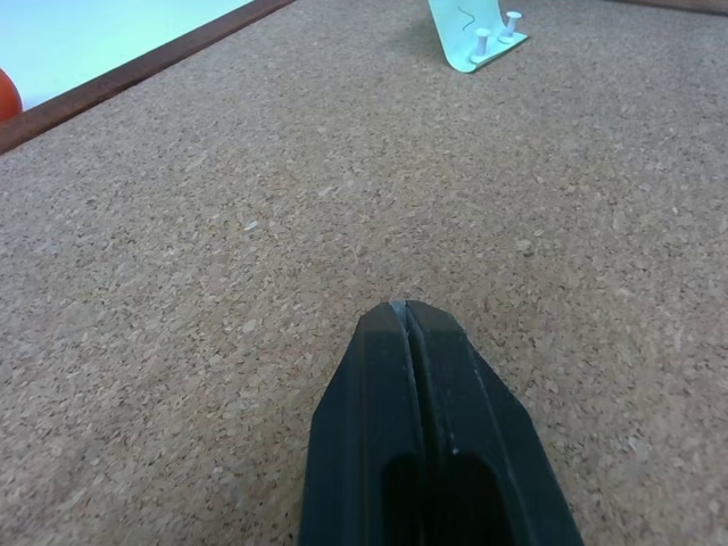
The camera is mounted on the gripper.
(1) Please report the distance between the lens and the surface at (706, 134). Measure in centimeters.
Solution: ~15.0 centimeters
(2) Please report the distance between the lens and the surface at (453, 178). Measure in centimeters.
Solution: ~14.1 centimeters
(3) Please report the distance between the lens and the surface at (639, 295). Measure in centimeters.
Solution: ~10.9 centimeters
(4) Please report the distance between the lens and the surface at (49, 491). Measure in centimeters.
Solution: ~8.5 centimeters
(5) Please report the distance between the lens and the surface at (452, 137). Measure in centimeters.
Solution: ~15.6 centimeters
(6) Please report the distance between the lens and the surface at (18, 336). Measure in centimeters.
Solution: ~11.0 centimeters
